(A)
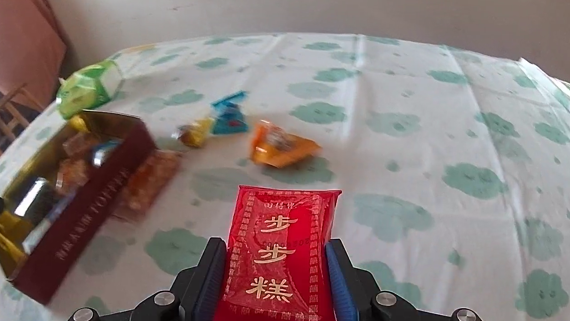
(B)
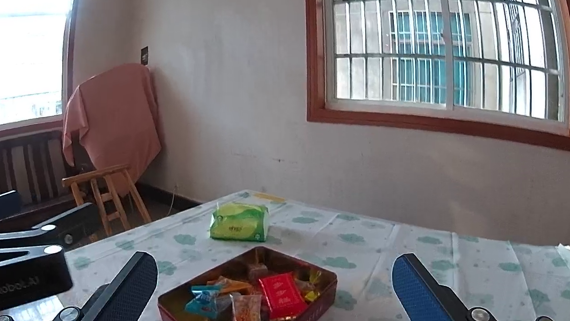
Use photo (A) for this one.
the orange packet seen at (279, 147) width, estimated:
0.05m
